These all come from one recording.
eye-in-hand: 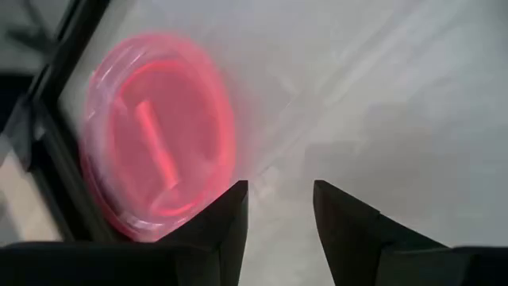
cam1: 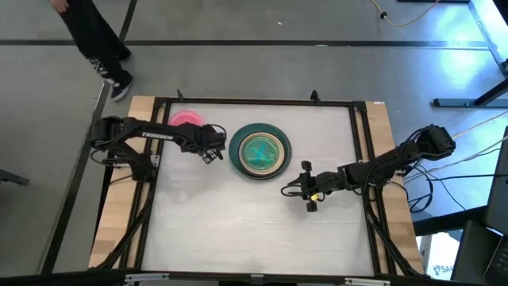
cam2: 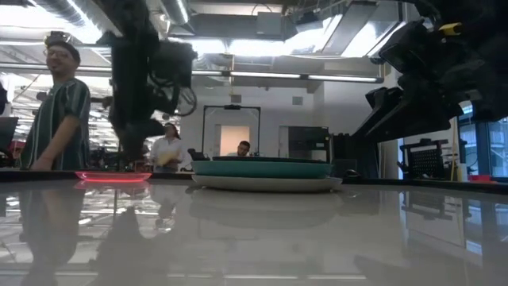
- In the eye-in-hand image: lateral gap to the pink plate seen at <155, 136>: Left by 9 centimetres.
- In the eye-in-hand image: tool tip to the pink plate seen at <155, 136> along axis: 10 centimetres.
